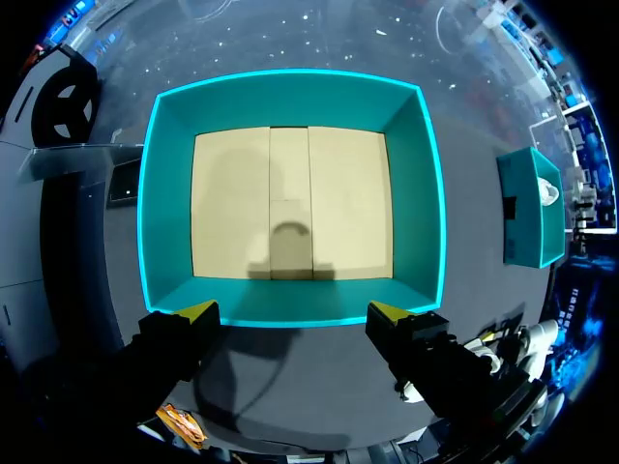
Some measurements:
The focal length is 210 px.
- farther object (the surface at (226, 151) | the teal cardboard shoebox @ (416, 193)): surface at (226, 151)
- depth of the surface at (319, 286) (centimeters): 30.0
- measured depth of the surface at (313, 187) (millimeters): 332
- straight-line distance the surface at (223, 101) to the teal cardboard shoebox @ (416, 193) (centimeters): 30.9
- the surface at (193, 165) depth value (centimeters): 32.4
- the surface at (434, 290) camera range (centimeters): 21.1
